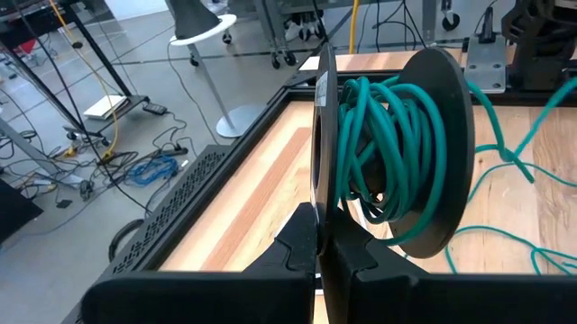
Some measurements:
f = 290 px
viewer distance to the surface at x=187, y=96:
8.4 ft.
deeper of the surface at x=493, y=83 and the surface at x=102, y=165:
The surface at x=102, y=165.
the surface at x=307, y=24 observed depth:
8.8 ft.
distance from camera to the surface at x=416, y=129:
0.3 ft.
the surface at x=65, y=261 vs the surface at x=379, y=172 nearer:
The surface at x=379, y=172.
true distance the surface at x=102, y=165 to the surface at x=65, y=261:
2.6 ft.
